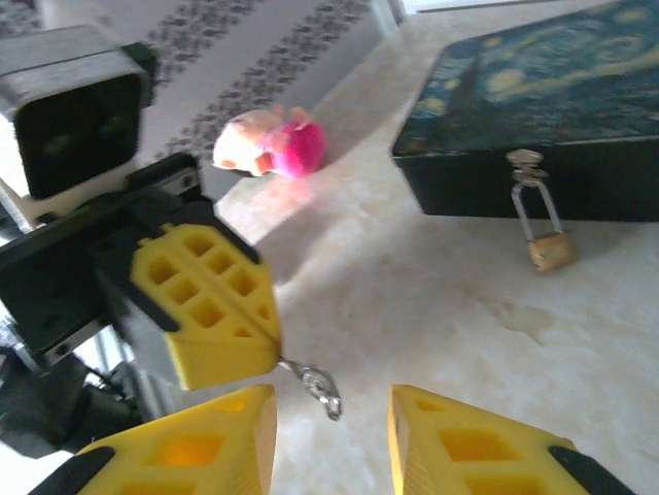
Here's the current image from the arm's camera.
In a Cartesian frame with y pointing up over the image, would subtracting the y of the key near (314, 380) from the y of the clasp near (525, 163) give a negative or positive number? positive
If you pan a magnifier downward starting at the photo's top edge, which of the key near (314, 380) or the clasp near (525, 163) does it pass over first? the clasp
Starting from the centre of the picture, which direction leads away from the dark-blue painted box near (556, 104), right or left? left
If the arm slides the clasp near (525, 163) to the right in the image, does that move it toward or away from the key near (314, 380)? away from
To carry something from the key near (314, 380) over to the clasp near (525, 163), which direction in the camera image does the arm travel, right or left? right
